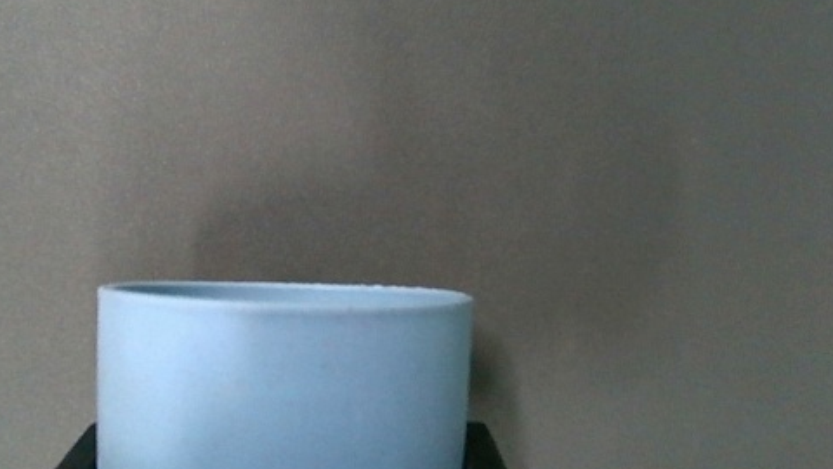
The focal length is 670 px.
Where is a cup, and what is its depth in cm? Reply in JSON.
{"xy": [282, 421], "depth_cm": 10.7}
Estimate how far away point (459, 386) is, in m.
0.127
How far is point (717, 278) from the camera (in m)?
0.181
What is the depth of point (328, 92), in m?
0.185
